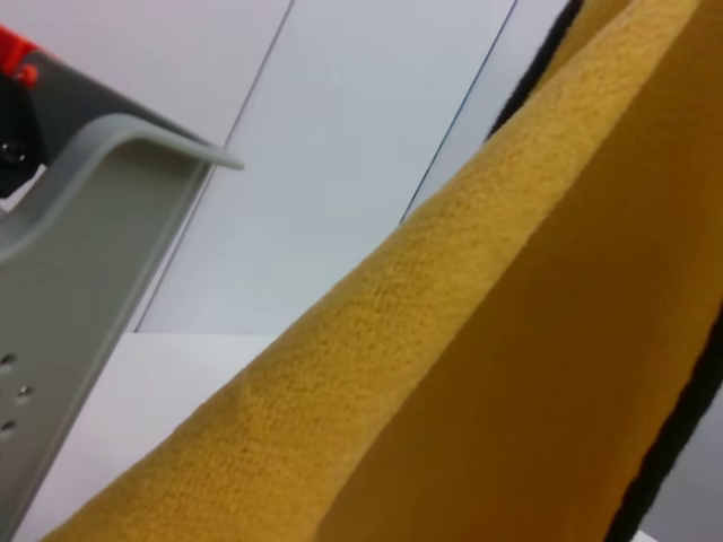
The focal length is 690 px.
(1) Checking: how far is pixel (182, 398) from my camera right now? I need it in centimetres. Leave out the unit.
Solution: 52.8
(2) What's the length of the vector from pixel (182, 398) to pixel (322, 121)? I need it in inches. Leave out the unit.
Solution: 11.7
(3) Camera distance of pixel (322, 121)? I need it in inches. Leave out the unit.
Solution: 26.3
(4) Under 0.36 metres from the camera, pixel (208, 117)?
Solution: no
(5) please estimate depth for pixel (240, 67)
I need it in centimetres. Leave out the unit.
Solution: 55.0
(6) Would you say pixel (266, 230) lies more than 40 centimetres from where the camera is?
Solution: yes
